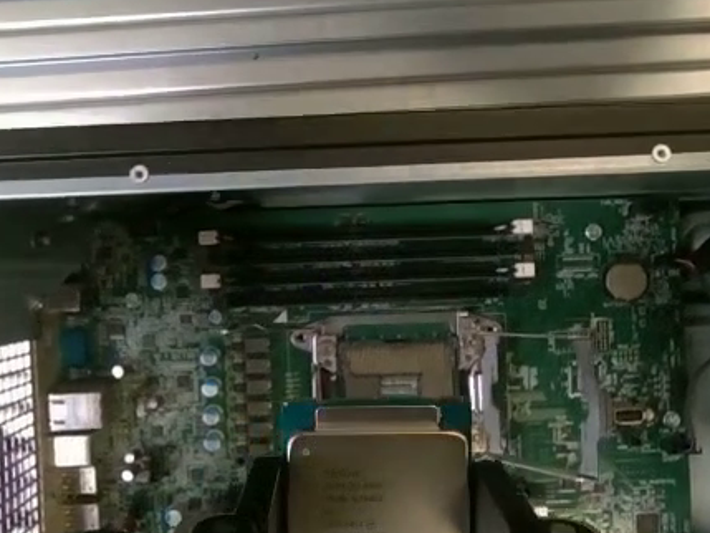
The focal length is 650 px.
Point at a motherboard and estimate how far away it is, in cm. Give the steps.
Position in the image: (232, 315)
Endpoints: (71, 377), (684, 377)
Size in the image = 684 - 71 = 613 px
Real size: about 30.4 cm
Depth = focal length * real size / size in the image = 650 * 30.4 / 613 = 32.2 cm
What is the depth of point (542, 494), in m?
0.324
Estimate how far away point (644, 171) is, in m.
0.173
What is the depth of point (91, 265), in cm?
32.6
